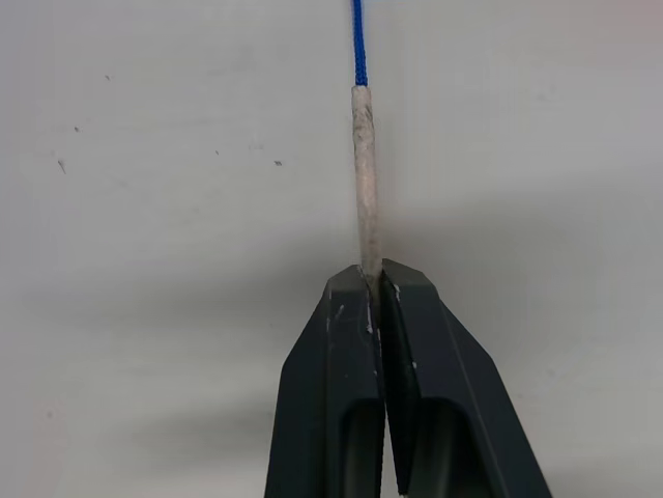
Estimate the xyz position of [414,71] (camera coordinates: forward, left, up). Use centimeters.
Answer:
(9.8, -2.0, 4.2)

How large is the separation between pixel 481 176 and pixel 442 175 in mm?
10

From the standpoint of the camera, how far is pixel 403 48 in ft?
0.318

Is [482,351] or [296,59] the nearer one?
[482,351]

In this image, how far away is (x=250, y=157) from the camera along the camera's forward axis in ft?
0.333

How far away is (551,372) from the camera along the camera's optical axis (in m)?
0.105

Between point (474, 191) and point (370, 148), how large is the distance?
0.029 meters

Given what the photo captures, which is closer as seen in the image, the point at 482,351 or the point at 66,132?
the point at 482,351

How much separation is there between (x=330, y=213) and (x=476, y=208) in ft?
0.120

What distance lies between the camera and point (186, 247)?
0.105 m

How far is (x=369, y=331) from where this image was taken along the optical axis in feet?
0.225

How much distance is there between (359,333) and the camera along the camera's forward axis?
0.222 feet

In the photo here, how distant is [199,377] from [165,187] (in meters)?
0.051

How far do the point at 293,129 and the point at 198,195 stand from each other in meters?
0.030

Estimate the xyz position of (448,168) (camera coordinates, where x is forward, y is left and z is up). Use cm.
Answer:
(10.1, -2.9, 1.9)

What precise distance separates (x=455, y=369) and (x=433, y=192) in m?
0.050

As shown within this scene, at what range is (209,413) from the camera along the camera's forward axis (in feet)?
0.353

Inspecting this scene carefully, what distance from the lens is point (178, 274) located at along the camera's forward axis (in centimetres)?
10.6

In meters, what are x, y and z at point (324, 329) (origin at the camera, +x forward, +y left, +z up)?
(0.070, 0.001, -0.014)

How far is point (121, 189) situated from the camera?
0.104 m

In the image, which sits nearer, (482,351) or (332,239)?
(482,351)
